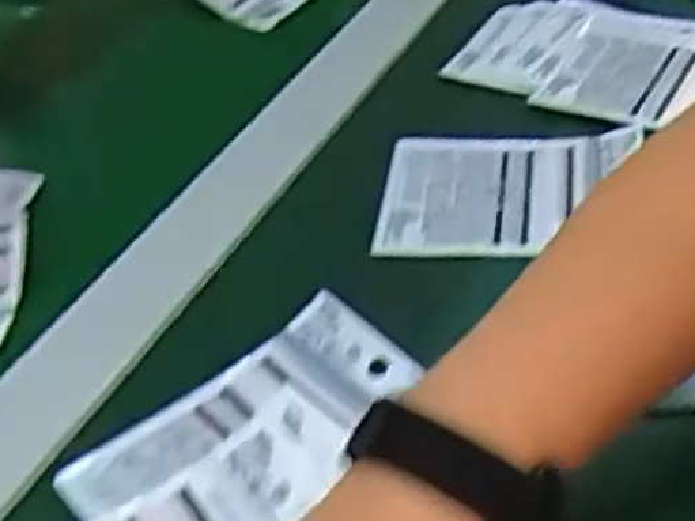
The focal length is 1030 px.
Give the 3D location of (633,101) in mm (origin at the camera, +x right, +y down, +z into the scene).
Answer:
(166, -93, 587)

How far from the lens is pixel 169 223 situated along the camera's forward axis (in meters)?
0.558

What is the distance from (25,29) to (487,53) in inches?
15.56

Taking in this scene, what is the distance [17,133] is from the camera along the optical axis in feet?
3.124

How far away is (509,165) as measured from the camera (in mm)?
560

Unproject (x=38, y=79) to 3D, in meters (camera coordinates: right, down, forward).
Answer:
(-0.245, -0.145, 0.898)

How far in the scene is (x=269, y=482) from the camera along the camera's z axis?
0.404 metres

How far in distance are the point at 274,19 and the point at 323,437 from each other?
42.8cm

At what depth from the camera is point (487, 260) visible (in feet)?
1.656

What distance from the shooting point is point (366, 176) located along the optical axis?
57.3 centimetres

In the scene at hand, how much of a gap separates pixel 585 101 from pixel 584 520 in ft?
0.971

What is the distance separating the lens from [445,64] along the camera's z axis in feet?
2.107

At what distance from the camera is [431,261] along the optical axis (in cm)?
51.0

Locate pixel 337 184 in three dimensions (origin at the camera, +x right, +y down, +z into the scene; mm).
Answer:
(-4, -41, 573)

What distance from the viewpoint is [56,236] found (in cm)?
59.3

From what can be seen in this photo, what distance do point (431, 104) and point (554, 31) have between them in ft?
0.346

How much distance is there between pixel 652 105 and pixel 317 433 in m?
0.294

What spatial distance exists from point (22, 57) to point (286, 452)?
0.573 metres
